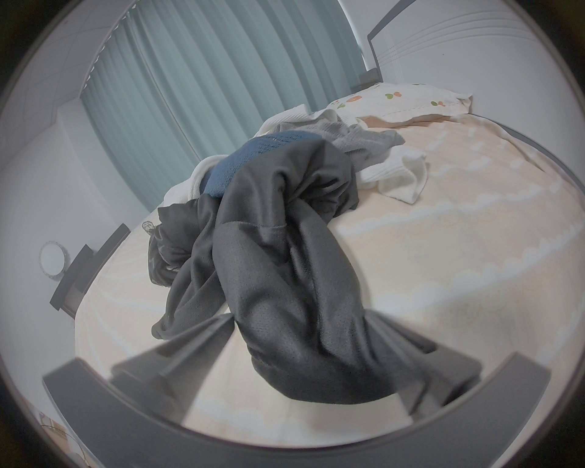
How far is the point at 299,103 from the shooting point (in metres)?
1.03

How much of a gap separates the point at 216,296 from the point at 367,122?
46.6 cm

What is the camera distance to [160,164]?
4.877ft

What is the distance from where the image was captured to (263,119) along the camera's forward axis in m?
1.14

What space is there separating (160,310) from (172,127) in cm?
188.3

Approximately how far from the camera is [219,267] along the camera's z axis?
108mm

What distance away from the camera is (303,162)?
0.13m

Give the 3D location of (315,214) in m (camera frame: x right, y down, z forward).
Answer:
(0.020, -0.017, 0.133)

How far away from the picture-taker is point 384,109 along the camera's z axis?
0.974 feet

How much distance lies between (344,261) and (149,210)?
3.15m

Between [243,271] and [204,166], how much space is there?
0.649 ft

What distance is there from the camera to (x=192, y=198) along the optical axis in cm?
20.3

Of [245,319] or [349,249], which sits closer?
[245,319]

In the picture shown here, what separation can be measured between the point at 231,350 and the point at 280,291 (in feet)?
0.23

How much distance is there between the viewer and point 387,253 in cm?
11.3

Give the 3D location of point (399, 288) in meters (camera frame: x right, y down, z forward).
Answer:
(0.072, 0.036, 0.090)

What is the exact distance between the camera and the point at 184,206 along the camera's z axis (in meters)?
0.17

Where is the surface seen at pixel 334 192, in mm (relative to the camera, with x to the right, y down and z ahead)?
(41, -40, 147)

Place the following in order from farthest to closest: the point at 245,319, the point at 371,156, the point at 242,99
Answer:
the point at 242,99 > the point at 371,156 > the point at 245,319

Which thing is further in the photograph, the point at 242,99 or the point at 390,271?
the point at 242,99

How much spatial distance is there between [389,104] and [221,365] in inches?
22.29

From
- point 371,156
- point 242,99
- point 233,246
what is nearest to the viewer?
point 233,246
